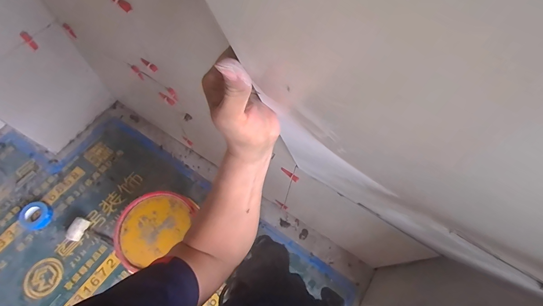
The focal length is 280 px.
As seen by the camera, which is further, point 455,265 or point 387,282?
point 387,282

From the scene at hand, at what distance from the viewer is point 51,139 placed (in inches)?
64.56

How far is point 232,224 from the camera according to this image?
37.5cm

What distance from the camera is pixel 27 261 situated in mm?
1306

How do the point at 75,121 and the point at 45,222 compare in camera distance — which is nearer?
the point at 45,222

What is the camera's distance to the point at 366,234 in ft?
4.500

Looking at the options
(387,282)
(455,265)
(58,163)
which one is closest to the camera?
(455,265)

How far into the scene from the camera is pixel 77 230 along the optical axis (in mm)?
1356

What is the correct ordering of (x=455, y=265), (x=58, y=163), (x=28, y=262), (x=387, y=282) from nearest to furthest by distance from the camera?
(x=455, y=265) < (x=387, y=282) < (x=28, y=262) < (x=58, y=163)

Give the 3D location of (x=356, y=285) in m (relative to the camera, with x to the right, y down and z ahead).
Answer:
(0.406, 0.631, 1.345)

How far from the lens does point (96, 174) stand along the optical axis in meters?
1.535

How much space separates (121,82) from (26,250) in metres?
0.980

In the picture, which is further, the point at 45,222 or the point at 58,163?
the point at 58,163

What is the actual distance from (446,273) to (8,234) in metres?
1.842

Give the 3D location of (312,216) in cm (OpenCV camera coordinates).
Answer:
(20.9, 32.1, 144.0)

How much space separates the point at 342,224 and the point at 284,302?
3.126 ft

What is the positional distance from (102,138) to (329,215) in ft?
4.408

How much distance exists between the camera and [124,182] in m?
1.506

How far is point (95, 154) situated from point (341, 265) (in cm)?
145.5

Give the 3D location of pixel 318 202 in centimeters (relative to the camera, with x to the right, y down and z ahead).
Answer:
(23.2, 24.3, 140.5)

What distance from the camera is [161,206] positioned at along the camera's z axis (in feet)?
3.730

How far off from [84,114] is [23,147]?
1.155 feet

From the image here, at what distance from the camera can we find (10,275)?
126.9 centimetres
